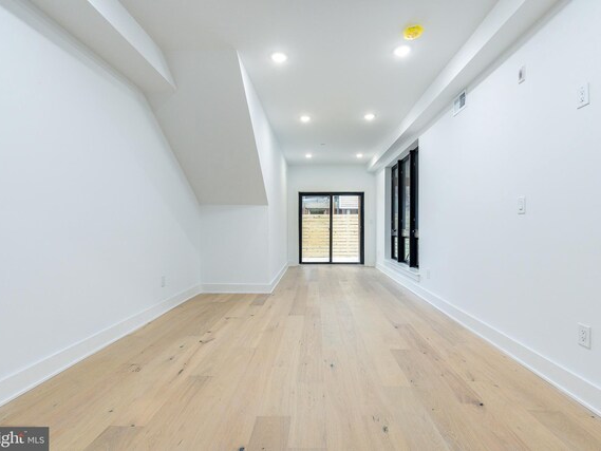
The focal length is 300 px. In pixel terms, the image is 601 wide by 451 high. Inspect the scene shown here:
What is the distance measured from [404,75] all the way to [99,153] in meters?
2.86

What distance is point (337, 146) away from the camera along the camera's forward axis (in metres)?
5.61

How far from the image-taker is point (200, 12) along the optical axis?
2211 millimetres

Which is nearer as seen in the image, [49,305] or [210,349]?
[49,305]

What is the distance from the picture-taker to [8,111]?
171 cm

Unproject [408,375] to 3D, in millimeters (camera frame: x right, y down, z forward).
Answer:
(676, 938, 1822)

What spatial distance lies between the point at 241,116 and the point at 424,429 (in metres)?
3.07

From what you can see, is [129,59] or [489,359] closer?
[489,359]

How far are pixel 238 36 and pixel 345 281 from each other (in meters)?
3.88

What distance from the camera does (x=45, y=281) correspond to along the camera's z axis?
75.6 inches

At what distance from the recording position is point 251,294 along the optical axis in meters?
4.22

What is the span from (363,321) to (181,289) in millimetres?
2270

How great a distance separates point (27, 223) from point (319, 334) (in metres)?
2.14

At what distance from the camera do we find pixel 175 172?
3614 millimetres

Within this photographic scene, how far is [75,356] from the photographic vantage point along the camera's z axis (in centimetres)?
210

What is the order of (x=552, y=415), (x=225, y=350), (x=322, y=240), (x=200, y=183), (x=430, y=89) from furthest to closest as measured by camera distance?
(x=322, y=240) > (x=200, y=183) > (x=430, y=89) > (x=225, y=350) > (x=552, y=415)

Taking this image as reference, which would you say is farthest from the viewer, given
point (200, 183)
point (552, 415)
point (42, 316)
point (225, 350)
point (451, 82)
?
point (200, 183)

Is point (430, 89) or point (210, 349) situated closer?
point (210, 349)

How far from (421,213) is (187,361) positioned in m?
3.28

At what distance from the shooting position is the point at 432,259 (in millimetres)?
3603

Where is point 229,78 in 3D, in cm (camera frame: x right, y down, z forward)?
(-68, -142, 290)

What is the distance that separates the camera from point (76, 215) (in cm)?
216

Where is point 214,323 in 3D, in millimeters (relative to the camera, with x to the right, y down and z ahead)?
(-825, 956, 2924)
